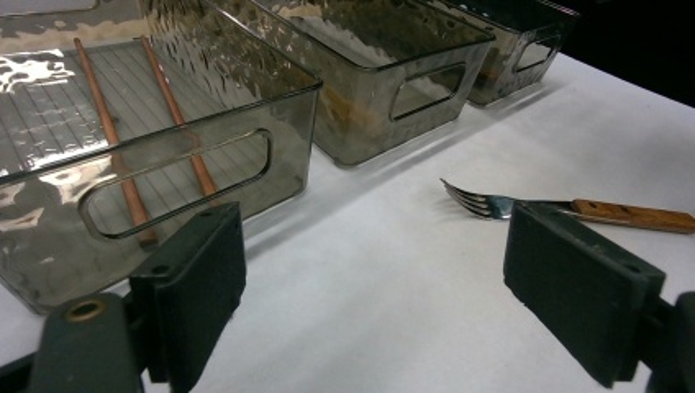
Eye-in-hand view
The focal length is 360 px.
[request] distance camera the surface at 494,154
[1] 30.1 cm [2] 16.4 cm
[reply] 1
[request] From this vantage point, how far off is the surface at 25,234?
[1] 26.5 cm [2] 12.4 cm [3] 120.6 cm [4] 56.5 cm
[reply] 2
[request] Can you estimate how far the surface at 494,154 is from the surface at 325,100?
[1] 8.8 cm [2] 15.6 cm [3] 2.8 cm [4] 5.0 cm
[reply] 2
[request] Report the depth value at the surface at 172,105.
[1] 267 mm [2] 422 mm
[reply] 1
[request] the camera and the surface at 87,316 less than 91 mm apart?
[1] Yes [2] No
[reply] 1
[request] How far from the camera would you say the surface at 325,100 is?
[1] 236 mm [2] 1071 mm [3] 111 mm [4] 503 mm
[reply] 1
